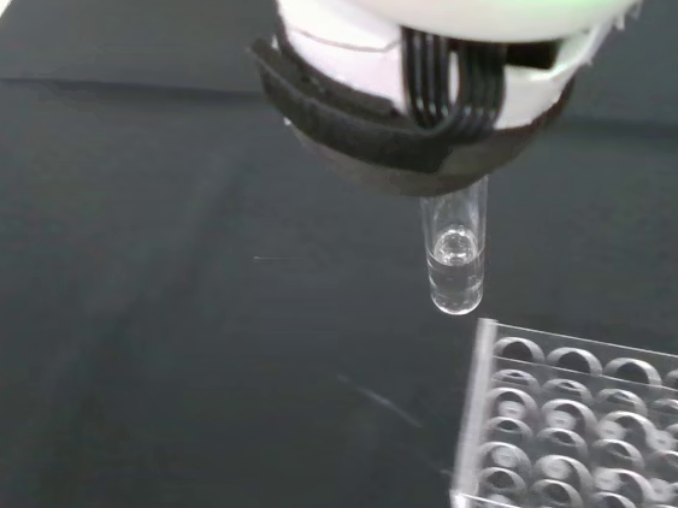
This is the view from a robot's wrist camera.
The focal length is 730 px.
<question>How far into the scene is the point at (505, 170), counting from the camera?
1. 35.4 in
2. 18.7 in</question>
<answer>2. 18.7 in</answer>
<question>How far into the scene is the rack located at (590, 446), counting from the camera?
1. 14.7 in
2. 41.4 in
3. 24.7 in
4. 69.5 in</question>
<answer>1. 14.7 in</answer>
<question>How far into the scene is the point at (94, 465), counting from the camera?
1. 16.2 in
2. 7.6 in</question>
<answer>1. 16.2 in</answer>
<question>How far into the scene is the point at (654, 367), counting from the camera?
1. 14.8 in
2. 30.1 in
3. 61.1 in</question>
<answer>1. 14.8 in</answer>
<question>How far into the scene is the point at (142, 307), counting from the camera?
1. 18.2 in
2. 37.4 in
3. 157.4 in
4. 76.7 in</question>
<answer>1. 18.2 in</answer>
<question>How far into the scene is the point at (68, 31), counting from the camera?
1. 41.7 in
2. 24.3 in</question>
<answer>2. 24.3 in</answer>
